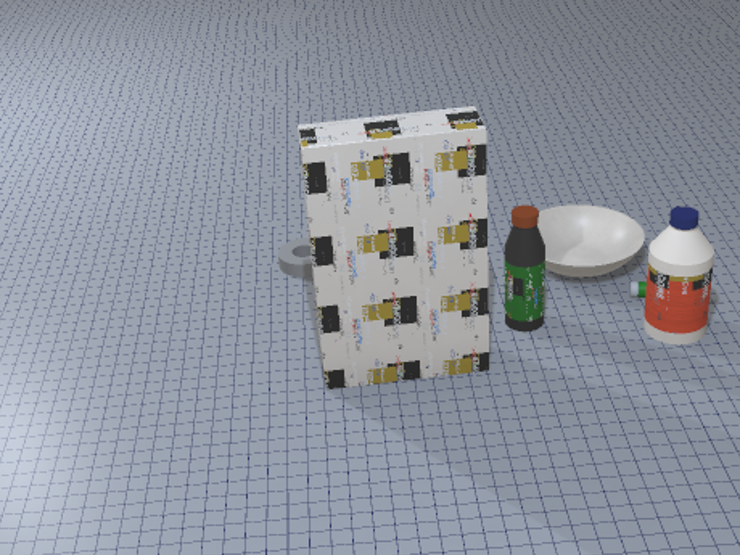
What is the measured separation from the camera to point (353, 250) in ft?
3.89

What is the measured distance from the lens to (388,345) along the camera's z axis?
1.25 m

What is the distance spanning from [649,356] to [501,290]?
214 mm

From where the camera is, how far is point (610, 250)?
1483 millimetres

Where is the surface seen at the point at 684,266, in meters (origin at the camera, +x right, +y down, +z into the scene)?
(0.340, -0.012, 1.254)

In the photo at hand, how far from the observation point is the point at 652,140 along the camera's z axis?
176.3cm

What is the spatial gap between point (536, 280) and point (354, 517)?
0.37m

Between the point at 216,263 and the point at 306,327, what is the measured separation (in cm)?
21.0

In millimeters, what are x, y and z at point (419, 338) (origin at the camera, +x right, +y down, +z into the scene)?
(53, 66, 1253)

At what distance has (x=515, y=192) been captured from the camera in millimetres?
1648

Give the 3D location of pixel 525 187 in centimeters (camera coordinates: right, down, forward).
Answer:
(22.3, -12.9, 165.8)

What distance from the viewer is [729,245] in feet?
4.87

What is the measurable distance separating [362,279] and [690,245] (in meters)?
0.36

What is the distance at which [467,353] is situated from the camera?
1271 millimetres

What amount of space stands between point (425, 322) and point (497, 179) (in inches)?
19.63

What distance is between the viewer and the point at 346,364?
1.26 meters

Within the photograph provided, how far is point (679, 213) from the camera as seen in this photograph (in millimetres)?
1259

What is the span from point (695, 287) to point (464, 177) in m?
0.30
